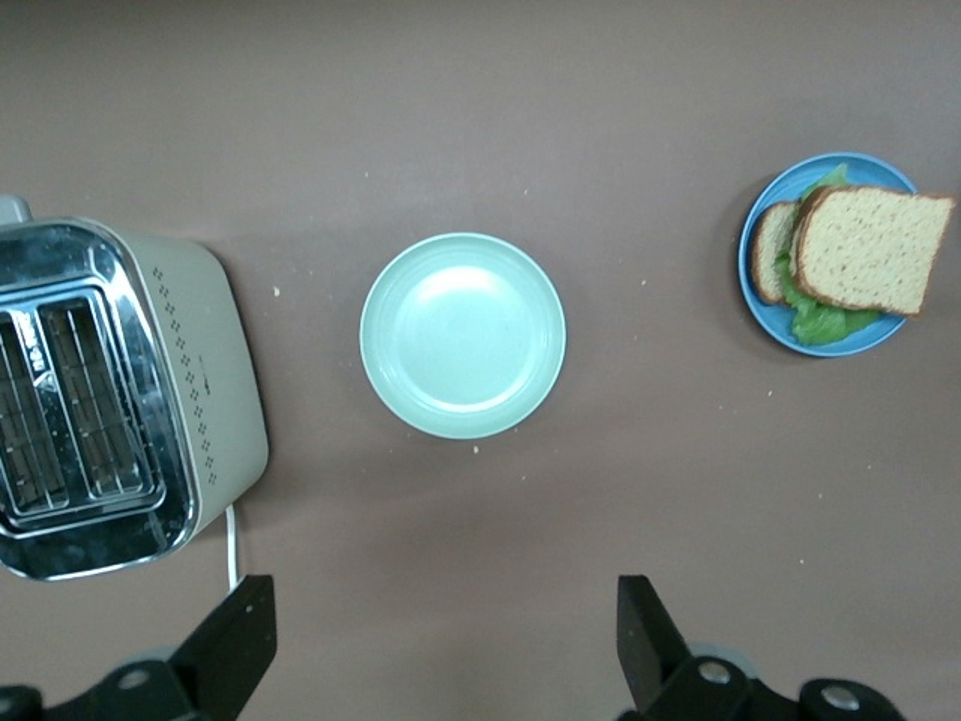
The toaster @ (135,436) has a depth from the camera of 40.4 cm.
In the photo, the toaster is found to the left of the gripper.
